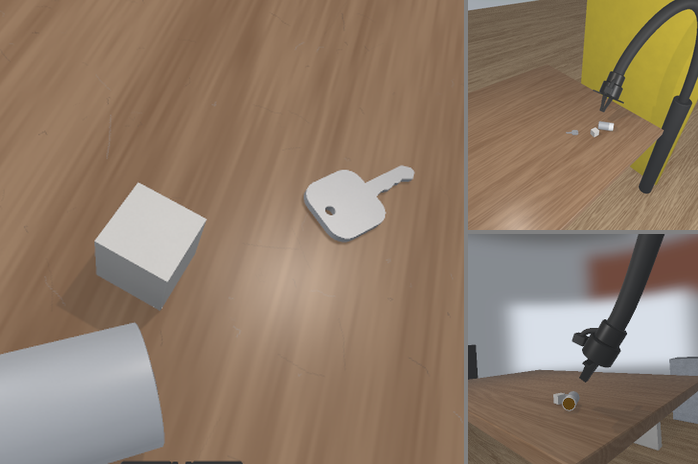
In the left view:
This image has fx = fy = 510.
Which is more close to camera, the cube at pixel (147, 245) or point (235, 197)? Answer in a sentence.
Comparing how far the cube at pixel (147, 245) and point (235, 197) are from the camera, the nearer is the cube at pixel (147, 245).
quick q: point (103, 176) under 6 inches from the cam? True or false?
False
Hey, which is nearer the camera, the battery at pixel (14, 421) or the key at pixel (351, 201)? Answer in a sentence.
Comparing how far the battery at pixel (14, 421) and the key at pixel (351, 201) are from the camera, the nearer is the battery.
Which is at a greater distance from the camera, point (238, 457) or point (323, 316)? Answer in a sentence.
Comparing point (323, 316) and point (238, 457), the more distant object is point (323, 316).
